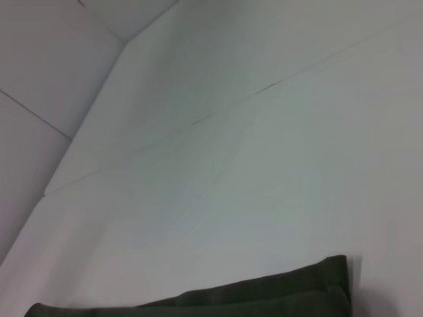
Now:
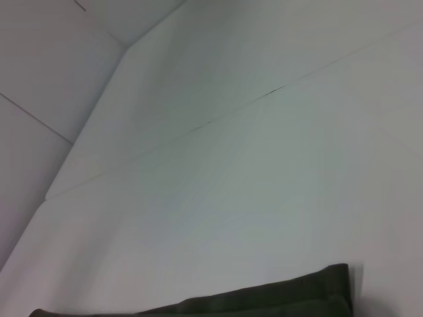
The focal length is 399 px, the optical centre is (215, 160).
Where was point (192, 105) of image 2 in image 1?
[190, 100]
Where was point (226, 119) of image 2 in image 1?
[225, 114]
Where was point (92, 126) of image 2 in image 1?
[91, 122]
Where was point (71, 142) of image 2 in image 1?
[70, 138]
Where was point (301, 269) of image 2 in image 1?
[299, 261]
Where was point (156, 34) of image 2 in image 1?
[155, 30]
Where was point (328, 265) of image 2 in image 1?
[327, 257]
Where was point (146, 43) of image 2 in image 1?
[145, 40]
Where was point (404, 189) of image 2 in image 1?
[402, 182]
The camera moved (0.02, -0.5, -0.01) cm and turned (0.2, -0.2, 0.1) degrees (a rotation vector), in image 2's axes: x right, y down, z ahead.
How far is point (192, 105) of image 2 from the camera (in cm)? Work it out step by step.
In image 1: (190, 100)
Lens distortion: small
Corrected for the turn = (190, 100) rotated by (-0.2, 0.2, -0.1) degrees = (191, 101)
Shift in y = 101 − 105 = -4 px, too small to triangulate
Depth ≈ 69.5 cm
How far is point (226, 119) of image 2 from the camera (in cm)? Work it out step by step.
In image 1: (225, 114)
Lens distortion: small
Corrected for the turn = (225, 114) rotated by (-0.2, 0.2, -0.1) degrees = (226, 115)
Shift in y = 115 − 119 = -4 px, too small to triangulate
Depth ≈ 57.7 cm
